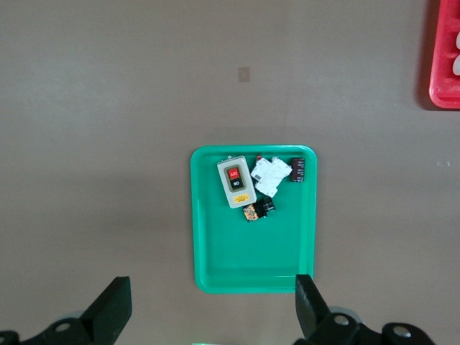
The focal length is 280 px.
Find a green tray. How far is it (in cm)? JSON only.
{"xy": [257, 256], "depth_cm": 64.1}
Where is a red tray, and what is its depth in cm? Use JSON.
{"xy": [444, 83], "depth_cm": 57.3}
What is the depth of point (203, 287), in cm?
62.3
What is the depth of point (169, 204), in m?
0.622
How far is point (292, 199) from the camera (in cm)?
61.6
